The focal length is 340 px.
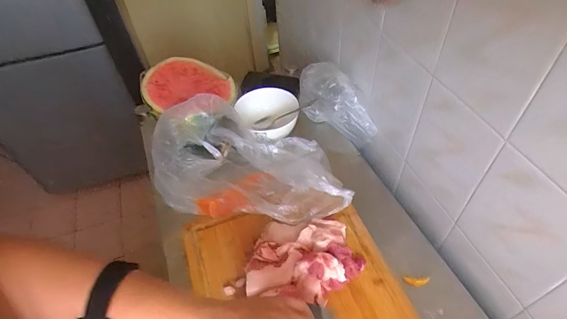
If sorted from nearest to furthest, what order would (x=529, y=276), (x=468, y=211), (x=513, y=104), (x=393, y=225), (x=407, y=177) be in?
1. (x=513, y=104)
2. (x=529, y=276)
3. (x=468, y=211)
4. (x=393, y=225)
5. (x=407, y=177)

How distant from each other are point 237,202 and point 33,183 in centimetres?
156.9

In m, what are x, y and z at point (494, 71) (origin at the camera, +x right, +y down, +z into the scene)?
(0.263, -0.110, 0.429)

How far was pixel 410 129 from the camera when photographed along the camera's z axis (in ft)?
2.10

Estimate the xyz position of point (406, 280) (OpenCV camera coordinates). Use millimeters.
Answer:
(196, 193, 547)

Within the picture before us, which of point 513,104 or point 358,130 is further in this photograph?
point 358,130

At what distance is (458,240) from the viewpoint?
587 mm

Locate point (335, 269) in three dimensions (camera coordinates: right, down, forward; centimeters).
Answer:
(7.6, 15.8, 49.5)

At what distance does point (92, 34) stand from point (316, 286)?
3.595ft

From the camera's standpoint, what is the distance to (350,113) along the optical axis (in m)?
0.72

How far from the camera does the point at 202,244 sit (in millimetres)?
571

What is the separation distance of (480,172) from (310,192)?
26.2cm

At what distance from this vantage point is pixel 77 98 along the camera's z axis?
4.138ft

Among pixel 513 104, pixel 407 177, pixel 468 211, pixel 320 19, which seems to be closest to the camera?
pixel 513 104

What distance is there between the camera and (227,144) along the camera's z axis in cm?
74.2

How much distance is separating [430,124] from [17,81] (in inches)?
51.19

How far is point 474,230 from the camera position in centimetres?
54.1

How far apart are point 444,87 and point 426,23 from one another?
0.10 meters

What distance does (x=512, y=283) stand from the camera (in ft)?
1.64

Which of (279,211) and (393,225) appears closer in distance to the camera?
(279,211)

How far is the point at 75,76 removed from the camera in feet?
3.89

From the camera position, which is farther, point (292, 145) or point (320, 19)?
point (320, 19)

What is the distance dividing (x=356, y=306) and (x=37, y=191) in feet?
5.39
